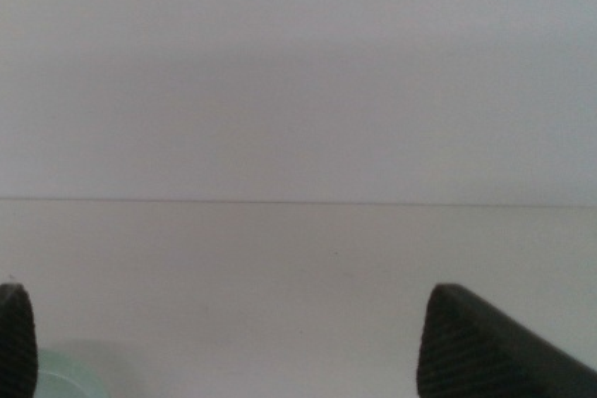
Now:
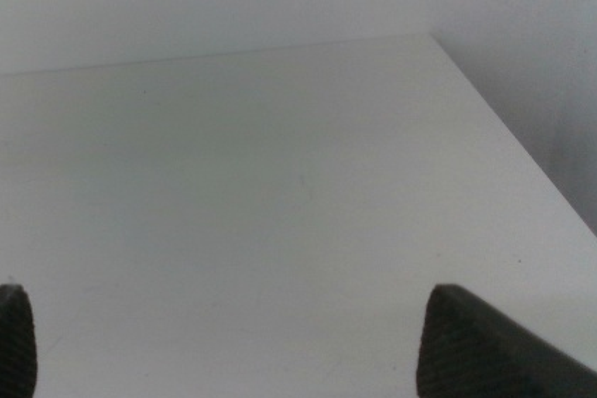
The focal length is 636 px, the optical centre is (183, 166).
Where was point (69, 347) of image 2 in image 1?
out of view
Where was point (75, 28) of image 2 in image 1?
[271, 173]
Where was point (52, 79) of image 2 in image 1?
[244, 216]
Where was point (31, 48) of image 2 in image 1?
[226, 184]
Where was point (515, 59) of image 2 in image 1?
out of view
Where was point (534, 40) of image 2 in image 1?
out of view
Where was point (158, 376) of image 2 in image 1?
out of view
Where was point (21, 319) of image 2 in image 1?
on the gripper
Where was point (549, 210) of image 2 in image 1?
out of view
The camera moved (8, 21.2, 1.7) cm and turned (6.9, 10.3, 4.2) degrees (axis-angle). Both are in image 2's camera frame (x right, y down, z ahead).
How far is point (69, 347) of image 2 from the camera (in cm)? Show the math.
Same point in image 1: out of view, so can't triangulate
Depth by eye ≈ 32.1 cm
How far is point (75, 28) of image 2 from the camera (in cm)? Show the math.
Same point in image 1: (271, 173)
Lens distortion: small
Without the rotation = (271, 173) rotated by (-6.9, -10.3, -4.2) degrees = (159, 248)
Shift in y = 248 − 28 = 220 px
Pixels from centre = 248 − 166 = 82 px
Depth = (focal length × move down − pixels from centre × move ahead) / shift = (636 × 21.2 − 82 × 1.7) / 220 = (13483.2 − 139.4) / 220 = 13343.8 / 220 = 60.7 cm
